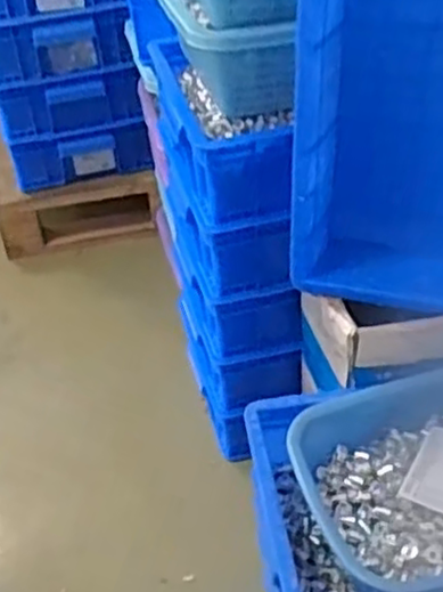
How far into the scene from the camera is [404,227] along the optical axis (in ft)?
2.933

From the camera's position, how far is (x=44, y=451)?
121.4cm

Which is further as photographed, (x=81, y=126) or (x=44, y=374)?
(x=81, y=126)

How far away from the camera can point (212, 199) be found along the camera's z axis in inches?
37.65

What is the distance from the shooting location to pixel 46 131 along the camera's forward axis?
5.255 feet

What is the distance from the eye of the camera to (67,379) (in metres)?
1.297

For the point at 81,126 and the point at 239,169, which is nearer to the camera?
the point at 239,169

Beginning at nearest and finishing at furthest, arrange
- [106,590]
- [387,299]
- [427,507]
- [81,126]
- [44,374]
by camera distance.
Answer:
1. [427,507]
2. [387,299]
3. [106,590]
4. [44,374]
5. [81,126]

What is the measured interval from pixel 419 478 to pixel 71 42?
42.38 inches

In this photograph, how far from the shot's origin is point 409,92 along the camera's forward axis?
0.866m

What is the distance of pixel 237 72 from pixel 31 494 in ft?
2.206

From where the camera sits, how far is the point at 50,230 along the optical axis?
1695mm

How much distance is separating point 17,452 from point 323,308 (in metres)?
0.600

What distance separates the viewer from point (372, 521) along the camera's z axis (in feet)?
2.548

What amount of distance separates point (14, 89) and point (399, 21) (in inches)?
35.55

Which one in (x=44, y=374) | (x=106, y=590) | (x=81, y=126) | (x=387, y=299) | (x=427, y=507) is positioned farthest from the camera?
(x=81, y=126)

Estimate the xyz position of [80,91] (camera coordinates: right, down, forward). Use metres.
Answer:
(-0.267, -0.372, 1.569)

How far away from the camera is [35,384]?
1306 mm

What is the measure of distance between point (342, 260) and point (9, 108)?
0.895 m

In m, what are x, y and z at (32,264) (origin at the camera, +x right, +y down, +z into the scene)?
(-0.391, -0.060, 1.653)

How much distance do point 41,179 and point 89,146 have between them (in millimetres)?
118

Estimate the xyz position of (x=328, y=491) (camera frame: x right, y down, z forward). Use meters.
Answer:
(0.114, 0.207, 0.815)

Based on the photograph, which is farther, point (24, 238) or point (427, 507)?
point (24, 238)
